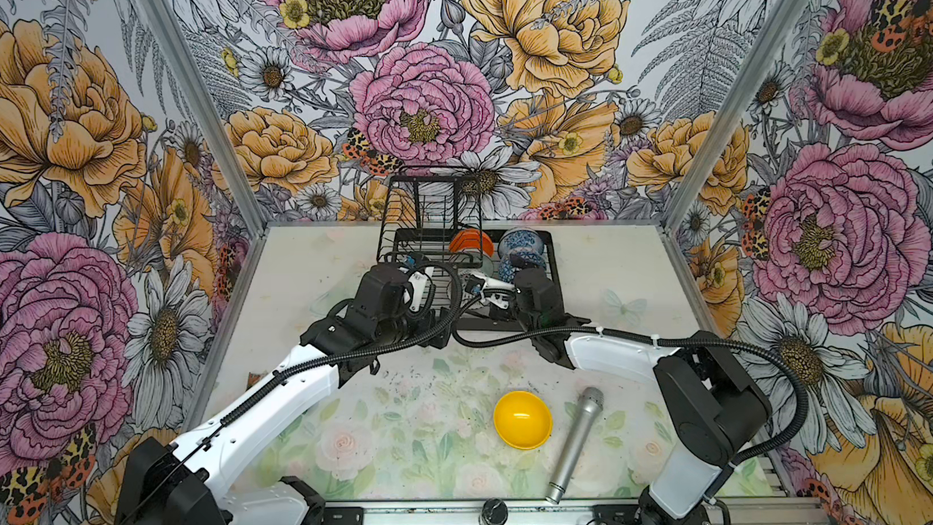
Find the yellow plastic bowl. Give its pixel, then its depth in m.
(522, 420), 0.865 m
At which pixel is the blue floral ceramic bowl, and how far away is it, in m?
(519, 237), 1.131 m
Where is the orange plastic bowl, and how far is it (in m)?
(484, 241), 1.088 m
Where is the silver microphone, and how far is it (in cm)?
(591, 401), 86.5 cm
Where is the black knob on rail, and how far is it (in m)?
(494, 512), 0.685 m
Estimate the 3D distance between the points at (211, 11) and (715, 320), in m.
1.321
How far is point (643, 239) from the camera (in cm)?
123.8
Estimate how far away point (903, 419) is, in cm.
64.6
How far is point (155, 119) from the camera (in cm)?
83.5
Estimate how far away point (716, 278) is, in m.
1.079
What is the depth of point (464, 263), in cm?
83.0
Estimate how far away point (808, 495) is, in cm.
81.4
